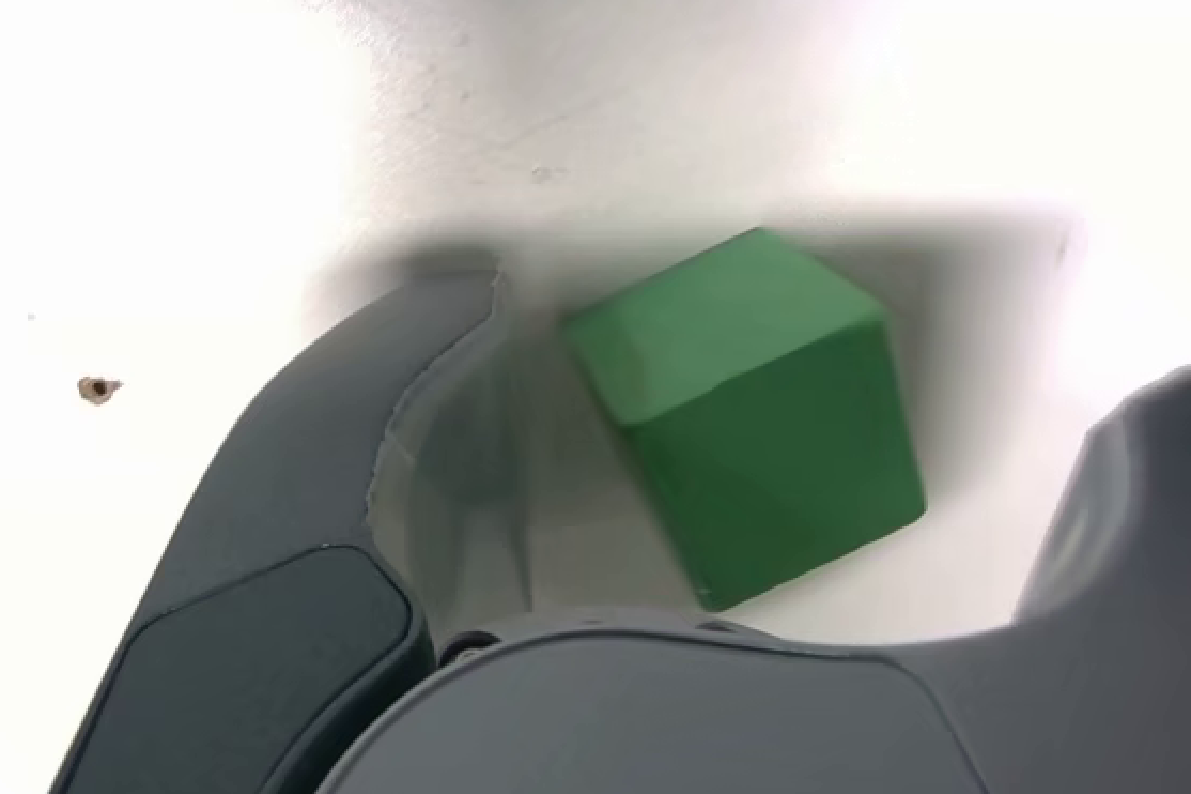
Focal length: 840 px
(1) What's the green cube at [755, 409]'s width? Answer in centimetres. A rough figure will do. Don't use digits.
Solution: four centimetres
